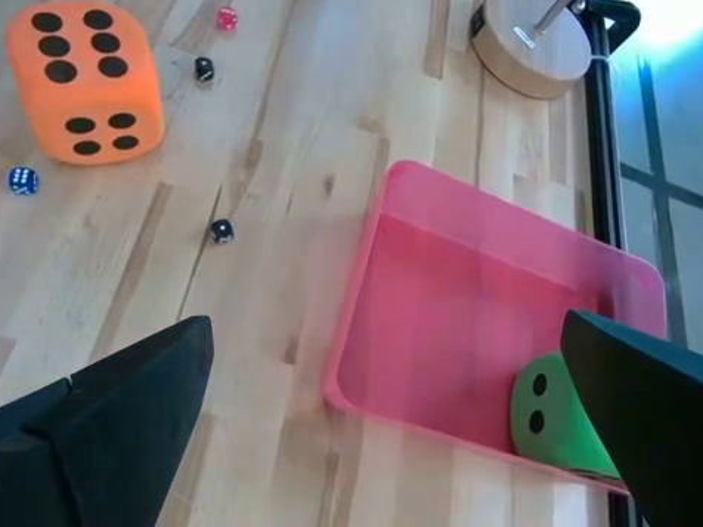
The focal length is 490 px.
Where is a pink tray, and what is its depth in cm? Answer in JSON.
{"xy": [471, 270], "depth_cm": 42.7}
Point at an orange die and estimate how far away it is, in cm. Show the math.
Pixel: (79, 40)
Edges: (20, 96), (154, 65)
Size in the image = √((154 - 20)² + (96 - 65)²) = 138 px
Real size ≈ 8.0 cm
Depth = focal length · real size / size in the image = 490 · 8.0 / 138 = 28.4 cm
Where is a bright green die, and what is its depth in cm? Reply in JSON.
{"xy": [557, 440], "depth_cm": 32.6}
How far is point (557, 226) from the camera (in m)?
0.391
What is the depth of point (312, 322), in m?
0.364
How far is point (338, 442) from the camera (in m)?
0.339
